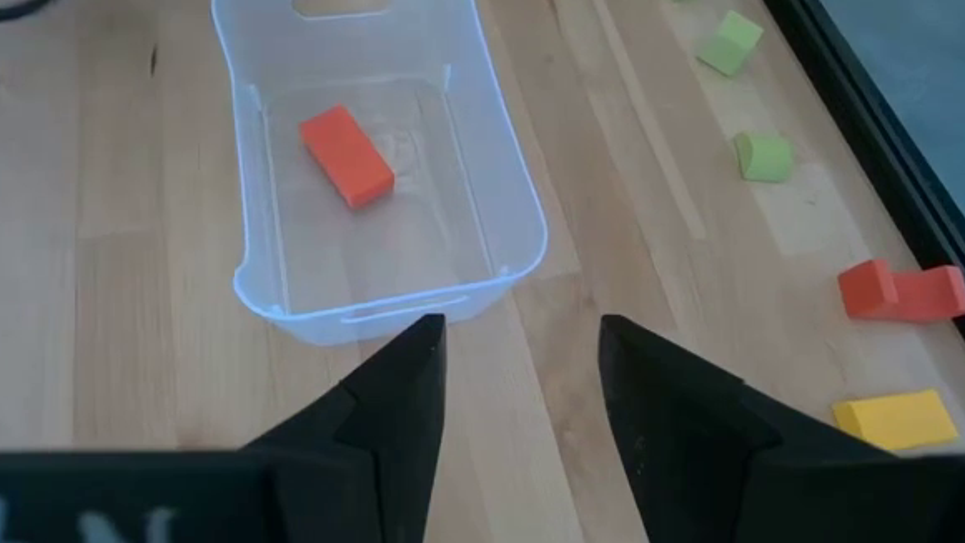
Operator: Trimming the picture strip by strip from its top, does the red block at pixel (919, 297) survive longer than the small yellow block at pixel (900, 422)?
[A] no [B] yes
Robot: [A] no
Operator: Suppose a haze effect is added that grows stronger toward the top of the picture; which of the small yellow block at pixel (900, 422) or the red block at pixel (919, 297) looks hazier?
[A] the red block [B] the small yellow block
Robot: [A] the red block
